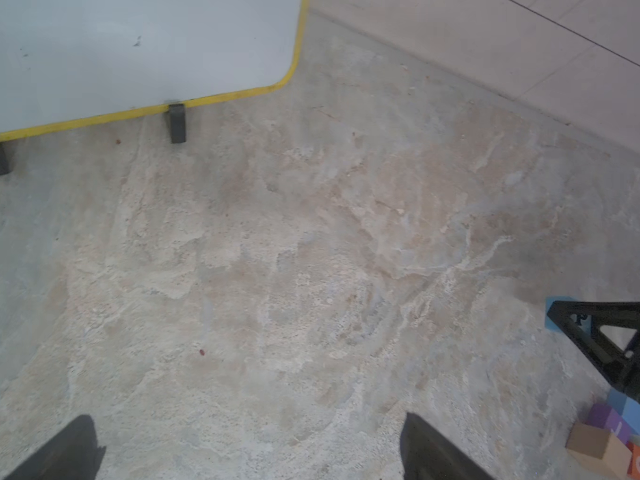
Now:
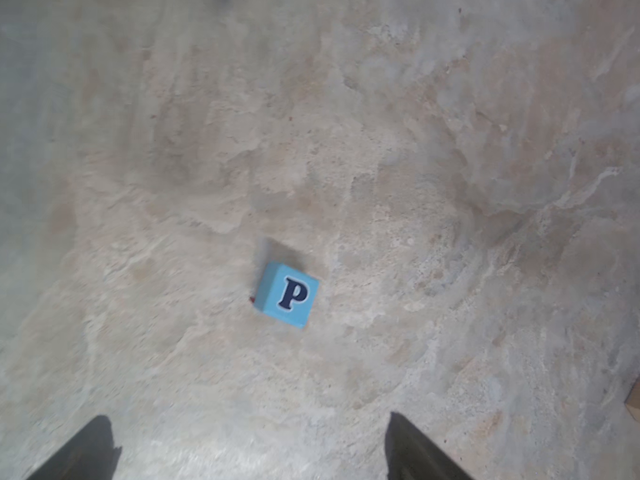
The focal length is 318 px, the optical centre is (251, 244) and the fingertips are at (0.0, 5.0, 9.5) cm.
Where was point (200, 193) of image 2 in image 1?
[159, 270]
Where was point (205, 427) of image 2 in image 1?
[159, 457]
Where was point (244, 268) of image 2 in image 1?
[192, 324]
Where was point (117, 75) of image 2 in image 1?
[104, 195]
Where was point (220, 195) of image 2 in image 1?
[173, 270]
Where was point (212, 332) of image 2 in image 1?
[166, 375]
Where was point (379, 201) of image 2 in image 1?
[300, 270]
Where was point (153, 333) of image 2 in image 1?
[120, 376]
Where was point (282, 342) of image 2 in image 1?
[224, 384]
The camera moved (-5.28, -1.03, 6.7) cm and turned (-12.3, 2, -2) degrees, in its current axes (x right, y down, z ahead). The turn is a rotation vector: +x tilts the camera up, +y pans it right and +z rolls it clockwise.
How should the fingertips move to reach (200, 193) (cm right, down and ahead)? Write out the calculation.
In image 1: (159, 270)
Lens distortion: small
With the camera's turn undone = (159, 270) rotated by (12.3, -2, 2) degrees = (146, 198)
Parallax in x = 146 - 200 = -54 px
Pixels from centre = 146 - 251 = -105 px
Depth = (focal length × move right - pixels from centre × move ahead) / parallax = (318 × (-5.28) - (-105) × 6.7) / (-54) = (-1679.04 - (-703.5)) / (-54) = -975.54 / (-54) = 18.1 cm
Right of the camera ≈ -2.9 cm
Down from the camera ≈ -2.7 cm
Offset = (right, down, depth) - fingertips = (-2.9, -2.7, 18.1) - (0.0, 5.0, 9.5) = (-2.9, -7.7, 8.6) cm
Between the fingers? no
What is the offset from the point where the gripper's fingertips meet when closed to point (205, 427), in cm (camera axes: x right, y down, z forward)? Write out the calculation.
In image 1: (159, 457)
Lens distortion: small
With the camera's turn undone = (159, 457) rotated by (12.3, -2, 2) degrees = (152, 368)
Parallax in y = 368 - 427 = -59 px
Pixels from centre = 368 - 244 = 124 px
Depth = (focal length × move down - pixels from centre × move ahead) / parallax = (318 × (-1.03) - 124 × 6.7) / (-59) = (-327.54 - 830.8) / (-59) = -1158.34 / (-59) = 19.6 cm
Right of the camera ≈ -2.8 cm
Down from the camera ≈ 10.5 cm
Offset = (right, down, depth) - fingertips = (-2.8, 10.5, 19.6) - (0.0, 5.0, 9.5) = (-2.8, 5.5, 10.1) cm
Between the fingers? no
